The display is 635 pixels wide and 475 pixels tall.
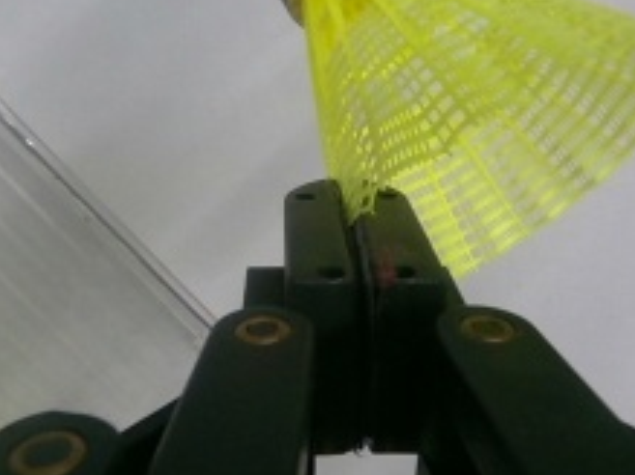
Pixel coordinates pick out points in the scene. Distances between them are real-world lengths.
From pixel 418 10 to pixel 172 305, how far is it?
0.122 metres

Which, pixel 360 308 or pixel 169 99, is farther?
pixel 169 99

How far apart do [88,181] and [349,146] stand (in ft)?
0.351

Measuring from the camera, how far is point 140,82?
0.636 ft

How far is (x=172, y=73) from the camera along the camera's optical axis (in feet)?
0.646

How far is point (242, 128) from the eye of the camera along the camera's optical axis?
0.202m

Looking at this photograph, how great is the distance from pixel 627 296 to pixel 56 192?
209mm

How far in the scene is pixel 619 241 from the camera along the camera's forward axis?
0.802 feet

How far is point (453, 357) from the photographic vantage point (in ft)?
0.241

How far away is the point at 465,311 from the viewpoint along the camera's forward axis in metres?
0.084

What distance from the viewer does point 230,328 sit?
0.258ft

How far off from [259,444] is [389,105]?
0.216 ft

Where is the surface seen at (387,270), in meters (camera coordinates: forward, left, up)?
(0.088, -0.010, -0.005)

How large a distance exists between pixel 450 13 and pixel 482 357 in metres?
0.059

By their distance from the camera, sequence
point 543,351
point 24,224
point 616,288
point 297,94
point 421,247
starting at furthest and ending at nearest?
1. point 616,288
2. point 297,94
3. point 24,224
4. point 421,247
5. point 543,351

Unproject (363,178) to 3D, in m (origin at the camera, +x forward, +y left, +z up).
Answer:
(0.111, -0.008, 0.010)

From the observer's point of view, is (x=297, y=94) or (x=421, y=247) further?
(x=297, y=94)

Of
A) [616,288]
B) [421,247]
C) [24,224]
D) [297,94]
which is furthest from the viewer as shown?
[616,288]

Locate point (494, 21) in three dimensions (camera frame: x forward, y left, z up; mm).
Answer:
(104, -29, 35)

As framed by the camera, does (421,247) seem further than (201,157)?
No

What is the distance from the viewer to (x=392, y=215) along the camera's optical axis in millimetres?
105

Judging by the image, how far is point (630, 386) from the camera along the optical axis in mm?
242
